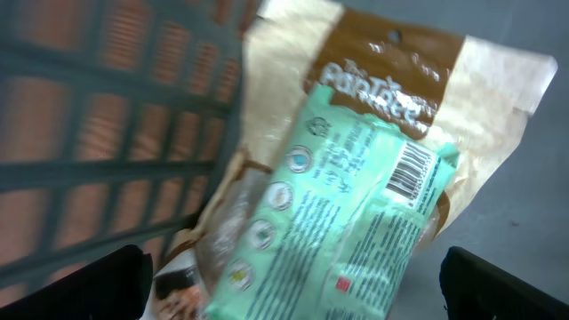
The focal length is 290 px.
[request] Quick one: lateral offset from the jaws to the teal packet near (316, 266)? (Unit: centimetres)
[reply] 1.5 cm right
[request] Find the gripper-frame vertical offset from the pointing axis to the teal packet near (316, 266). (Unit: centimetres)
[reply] 2.6 cm down
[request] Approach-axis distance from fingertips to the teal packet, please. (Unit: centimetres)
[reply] 2.4 cm
